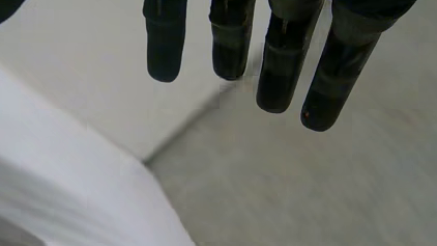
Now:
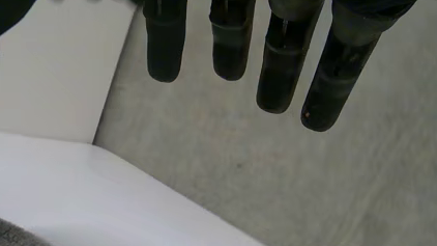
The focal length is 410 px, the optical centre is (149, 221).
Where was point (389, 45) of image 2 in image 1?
[403, 189]
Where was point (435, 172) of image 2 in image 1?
out of view
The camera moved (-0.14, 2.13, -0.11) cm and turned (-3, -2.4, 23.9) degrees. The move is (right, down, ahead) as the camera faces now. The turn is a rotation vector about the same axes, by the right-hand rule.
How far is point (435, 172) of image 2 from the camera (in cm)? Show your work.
In image 1: out of view, so can't triangulate
Depth ~ 54.3 cm
